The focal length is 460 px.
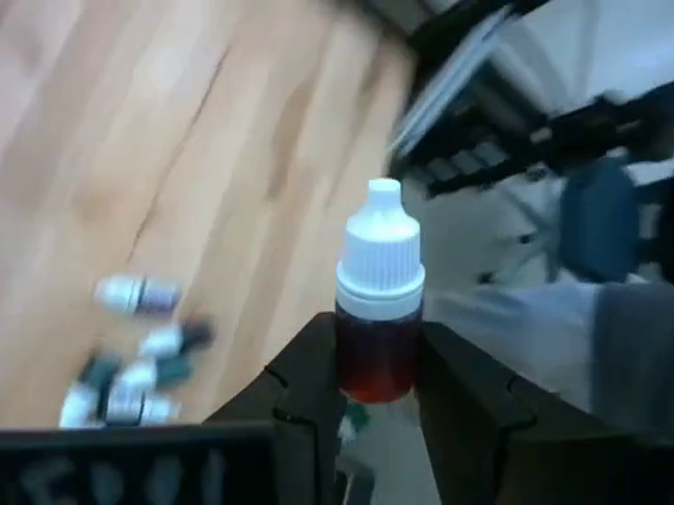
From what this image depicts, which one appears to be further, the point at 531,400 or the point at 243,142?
the point at 243,142

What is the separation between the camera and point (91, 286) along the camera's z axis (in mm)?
291

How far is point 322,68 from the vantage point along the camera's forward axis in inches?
16.42

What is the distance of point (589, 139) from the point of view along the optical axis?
1.803 feet

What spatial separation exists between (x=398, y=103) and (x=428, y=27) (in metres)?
0.080

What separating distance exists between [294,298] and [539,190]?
1.949 metres

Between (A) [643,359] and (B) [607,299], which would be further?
(B) [607,299]

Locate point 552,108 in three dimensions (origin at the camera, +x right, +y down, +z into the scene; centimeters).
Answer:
(28.6, -19.1, 60.0)

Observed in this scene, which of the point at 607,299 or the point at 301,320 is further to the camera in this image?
the point at 607,299

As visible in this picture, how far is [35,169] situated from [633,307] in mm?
734

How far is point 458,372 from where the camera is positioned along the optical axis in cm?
7.7

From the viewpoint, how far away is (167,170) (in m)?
0.327

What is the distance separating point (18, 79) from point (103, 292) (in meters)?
0.141

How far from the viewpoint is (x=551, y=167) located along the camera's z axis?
606 mm

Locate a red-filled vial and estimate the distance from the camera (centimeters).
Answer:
(377, 303), 8.6 centimeters

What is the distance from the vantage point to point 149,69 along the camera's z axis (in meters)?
0.327

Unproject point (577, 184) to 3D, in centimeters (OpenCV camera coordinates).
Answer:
(84.0, -23.7, 157.7)

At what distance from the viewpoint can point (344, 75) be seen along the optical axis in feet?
1.416
